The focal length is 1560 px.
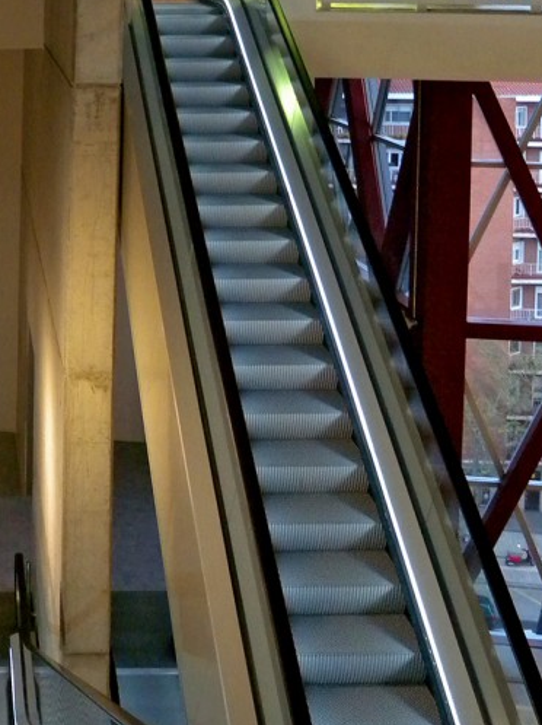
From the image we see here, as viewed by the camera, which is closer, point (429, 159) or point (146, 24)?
point (146, 24)

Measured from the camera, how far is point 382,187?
19.5 m

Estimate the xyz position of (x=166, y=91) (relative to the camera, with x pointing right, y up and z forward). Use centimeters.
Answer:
(-64, 166, 975)

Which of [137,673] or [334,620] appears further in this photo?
[137,673]

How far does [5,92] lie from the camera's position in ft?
65.5

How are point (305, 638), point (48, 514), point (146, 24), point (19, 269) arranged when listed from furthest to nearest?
point (19, 269)
point (48, 514)
point (146, 24)
point (305, 638)

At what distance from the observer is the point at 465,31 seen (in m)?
11.1

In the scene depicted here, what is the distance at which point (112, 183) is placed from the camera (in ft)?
36.1

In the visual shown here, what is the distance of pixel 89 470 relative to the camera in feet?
39.7

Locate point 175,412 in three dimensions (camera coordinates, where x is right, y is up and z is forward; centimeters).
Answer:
(-52, -27, 846)

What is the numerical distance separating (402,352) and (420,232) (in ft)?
27.4

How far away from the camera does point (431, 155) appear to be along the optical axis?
1563 cm

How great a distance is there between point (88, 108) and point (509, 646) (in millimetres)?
6150

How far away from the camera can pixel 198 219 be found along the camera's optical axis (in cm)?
822

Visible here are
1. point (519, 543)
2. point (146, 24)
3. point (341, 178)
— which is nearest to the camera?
point (341, 178)

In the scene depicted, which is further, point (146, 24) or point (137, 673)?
point (137, 673)

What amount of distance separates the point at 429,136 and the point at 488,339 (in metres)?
2.13

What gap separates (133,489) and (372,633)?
1299 centimetres

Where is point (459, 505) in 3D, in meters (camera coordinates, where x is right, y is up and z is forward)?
(0.78, -0.59, 6.44)

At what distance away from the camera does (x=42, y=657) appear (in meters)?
10.7

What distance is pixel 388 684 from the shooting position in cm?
655

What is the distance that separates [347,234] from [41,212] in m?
6.41

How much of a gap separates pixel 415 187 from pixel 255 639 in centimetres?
1051
